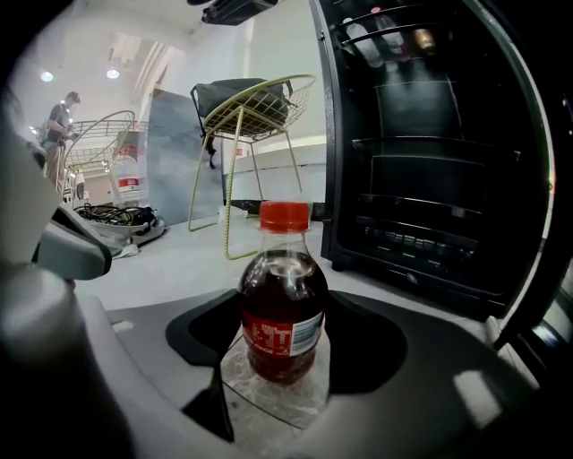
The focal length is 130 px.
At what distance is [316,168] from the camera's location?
0.676 m

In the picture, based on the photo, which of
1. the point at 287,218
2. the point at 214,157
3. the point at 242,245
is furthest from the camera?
the point at 214,157

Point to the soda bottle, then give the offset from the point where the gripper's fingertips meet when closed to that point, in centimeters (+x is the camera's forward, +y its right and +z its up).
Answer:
(283, 305), offset (-4.1, 0.7, 1.1)

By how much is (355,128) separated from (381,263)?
28.0 centimetres

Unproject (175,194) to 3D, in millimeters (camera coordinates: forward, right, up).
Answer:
(704, -665, 187)

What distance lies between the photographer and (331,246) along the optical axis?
0.275 metres

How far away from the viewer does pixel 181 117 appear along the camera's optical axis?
2.035 ft

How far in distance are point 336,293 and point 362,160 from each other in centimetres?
31.0

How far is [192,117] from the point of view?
0.683 metres

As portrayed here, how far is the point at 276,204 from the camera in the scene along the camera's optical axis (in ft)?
0.251

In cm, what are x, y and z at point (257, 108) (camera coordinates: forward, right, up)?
(39.5, -9.2, 41.2)

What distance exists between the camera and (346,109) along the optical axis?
20.2 centimetres

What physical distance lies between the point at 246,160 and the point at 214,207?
42.6 cm

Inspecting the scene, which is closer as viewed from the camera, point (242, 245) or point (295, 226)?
point (295, 226)

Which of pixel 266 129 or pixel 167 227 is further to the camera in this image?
pixel 167 227

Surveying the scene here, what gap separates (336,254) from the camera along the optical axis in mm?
273

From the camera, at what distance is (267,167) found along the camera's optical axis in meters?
0.827

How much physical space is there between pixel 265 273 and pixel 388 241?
0.999ft

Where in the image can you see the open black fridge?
[431, 134]
